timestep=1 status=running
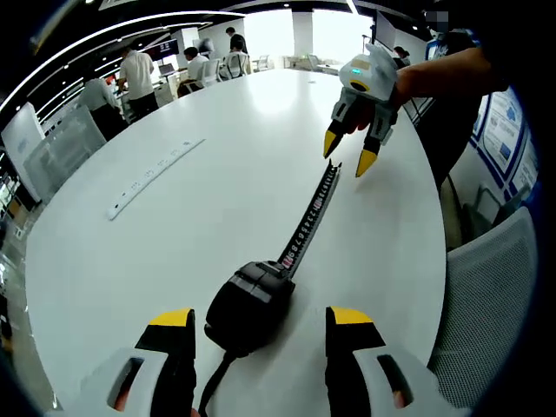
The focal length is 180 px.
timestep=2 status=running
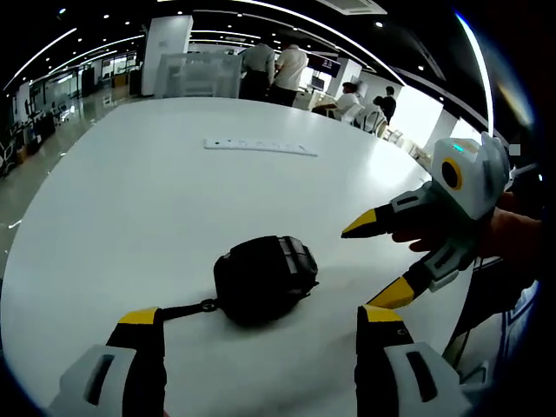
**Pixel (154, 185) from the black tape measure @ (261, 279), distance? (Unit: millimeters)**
232 millimeters.

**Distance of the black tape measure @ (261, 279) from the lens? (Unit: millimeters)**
119 millimeters.

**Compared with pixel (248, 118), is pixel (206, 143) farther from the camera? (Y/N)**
N.

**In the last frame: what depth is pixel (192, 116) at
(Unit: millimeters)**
453 millimeters.

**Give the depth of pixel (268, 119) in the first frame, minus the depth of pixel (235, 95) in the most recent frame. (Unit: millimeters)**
-441 millimeters.

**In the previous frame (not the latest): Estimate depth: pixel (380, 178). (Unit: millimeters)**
287 millimeters.

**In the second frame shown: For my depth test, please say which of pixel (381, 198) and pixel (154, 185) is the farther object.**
Pixel (381, 198).

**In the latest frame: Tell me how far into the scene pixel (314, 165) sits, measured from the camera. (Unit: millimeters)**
380 millimeters.

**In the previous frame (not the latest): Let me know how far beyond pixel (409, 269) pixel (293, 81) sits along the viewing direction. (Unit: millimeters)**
583 millimeters.

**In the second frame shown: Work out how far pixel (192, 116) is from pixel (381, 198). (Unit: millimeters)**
556 millimeters.

